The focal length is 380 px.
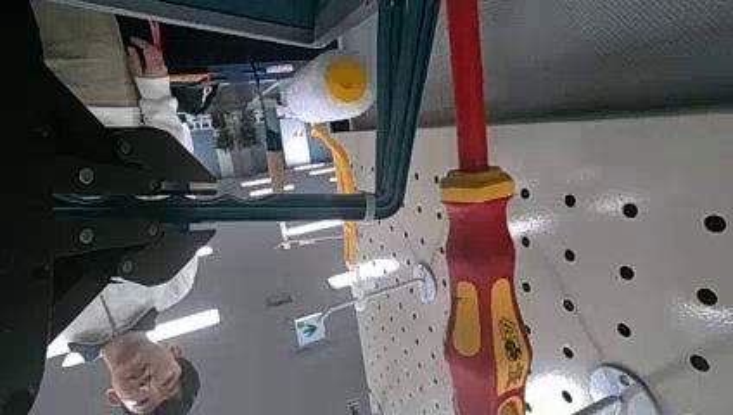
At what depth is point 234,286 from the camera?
351.7cm

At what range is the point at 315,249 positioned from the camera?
13.094 ft

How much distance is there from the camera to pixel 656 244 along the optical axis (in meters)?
0.153

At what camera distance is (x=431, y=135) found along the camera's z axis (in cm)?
28.6

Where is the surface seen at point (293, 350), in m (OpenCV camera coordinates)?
(-0.567, 1.037, 2.803)

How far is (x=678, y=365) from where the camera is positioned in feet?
0.507

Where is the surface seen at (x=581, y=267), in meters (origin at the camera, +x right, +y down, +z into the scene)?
(0.107, 0.028, 0.188)

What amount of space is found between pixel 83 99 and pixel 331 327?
244.5cm

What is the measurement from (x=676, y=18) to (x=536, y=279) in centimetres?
13.8

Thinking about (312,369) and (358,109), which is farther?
(312,369)

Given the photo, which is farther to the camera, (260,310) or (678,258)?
(260,310)

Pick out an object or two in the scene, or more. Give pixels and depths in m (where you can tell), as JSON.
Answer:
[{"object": "handle", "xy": [405, 104]}, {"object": "person", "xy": [125, 355], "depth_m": 1.015}]

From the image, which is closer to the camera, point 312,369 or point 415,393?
point 415,393

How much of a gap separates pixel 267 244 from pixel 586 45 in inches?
161.69

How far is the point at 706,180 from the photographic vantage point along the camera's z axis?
13.4 cm

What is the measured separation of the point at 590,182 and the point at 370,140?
24.0 centimetres

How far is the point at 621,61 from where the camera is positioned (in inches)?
6.93

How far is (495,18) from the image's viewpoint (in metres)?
0.239
